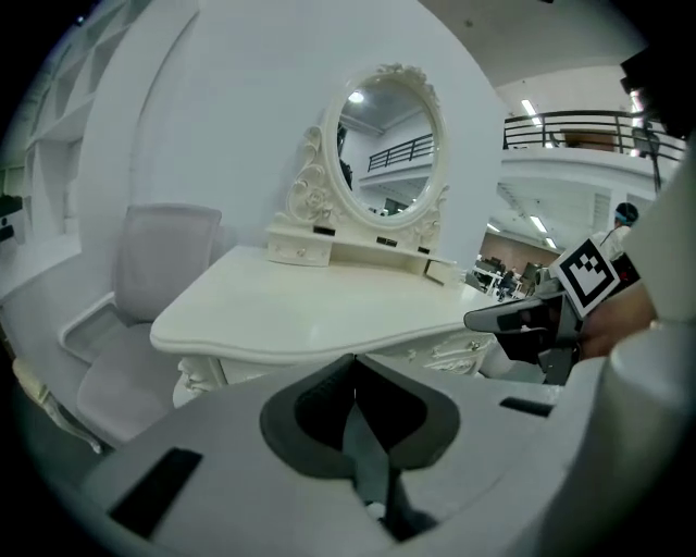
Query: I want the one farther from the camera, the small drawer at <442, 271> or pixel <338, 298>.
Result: Of the small drawer at <442, 271> and pixel <338, 298>, the more remote from the camera is the small drawer at <442, 271>.
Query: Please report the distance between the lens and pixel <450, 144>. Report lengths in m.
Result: Pixel <450, 144> appears at a camera distance of 0.557 m.
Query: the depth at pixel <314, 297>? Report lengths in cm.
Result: Measured from the camera, pixel <314, 297> is 30.2 cm away.
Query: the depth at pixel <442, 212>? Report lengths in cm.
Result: The camera is separated from pixel <442, 212> by 66.9 cm.
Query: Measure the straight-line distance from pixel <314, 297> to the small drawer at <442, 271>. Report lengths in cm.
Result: Pixel <314, 297> and the small drawer at <442, 271> are 50.0 cm apart.
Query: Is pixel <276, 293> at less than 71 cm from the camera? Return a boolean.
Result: True
